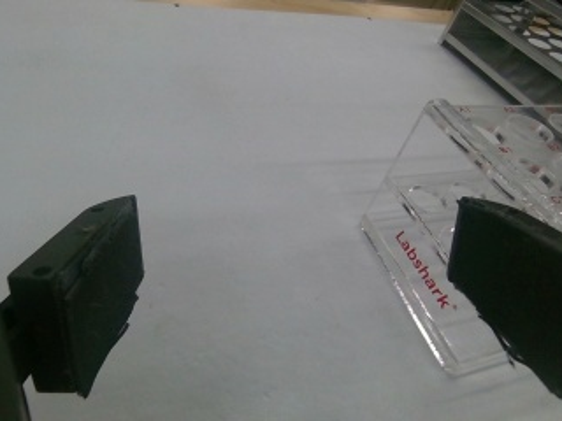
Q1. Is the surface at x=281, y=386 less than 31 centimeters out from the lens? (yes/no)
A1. yes

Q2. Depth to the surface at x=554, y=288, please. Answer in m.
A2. Around 0.075 meters.

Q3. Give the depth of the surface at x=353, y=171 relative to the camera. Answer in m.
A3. The depth is 0.226 meters.

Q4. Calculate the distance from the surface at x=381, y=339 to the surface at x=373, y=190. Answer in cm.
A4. 9.0 centimeters or so.

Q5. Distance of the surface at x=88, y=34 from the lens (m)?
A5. Depth: 0.264 meters.

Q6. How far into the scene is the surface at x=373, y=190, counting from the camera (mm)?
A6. 220 millimeters or so.

